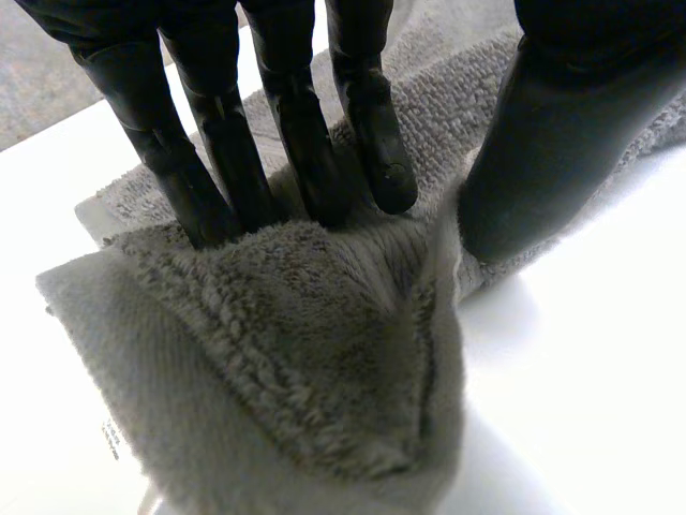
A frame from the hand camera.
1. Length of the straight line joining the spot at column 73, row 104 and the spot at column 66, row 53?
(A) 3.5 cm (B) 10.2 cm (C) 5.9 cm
C
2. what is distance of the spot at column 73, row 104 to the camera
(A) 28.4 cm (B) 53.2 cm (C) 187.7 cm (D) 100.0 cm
B
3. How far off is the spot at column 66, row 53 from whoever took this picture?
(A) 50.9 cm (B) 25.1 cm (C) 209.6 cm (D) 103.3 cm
A
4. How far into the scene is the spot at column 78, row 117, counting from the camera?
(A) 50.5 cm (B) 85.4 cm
A
